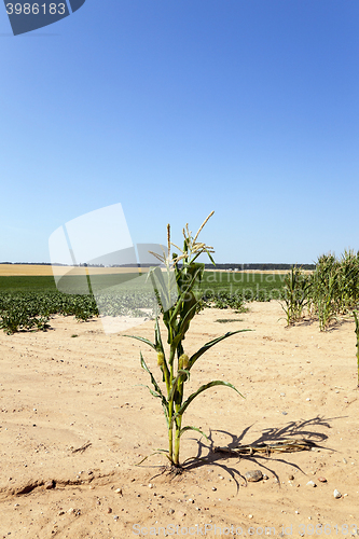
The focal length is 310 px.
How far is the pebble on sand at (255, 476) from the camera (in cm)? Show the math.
Edge pixels: (244, 475), (263, 475)
Actual size ≈ 14.7 cm
Size in the image = 263 - 244 = 19 px
Depth = focal length · actual size / size in the image = 310 · 14.7 / 19 = 239.8 cm
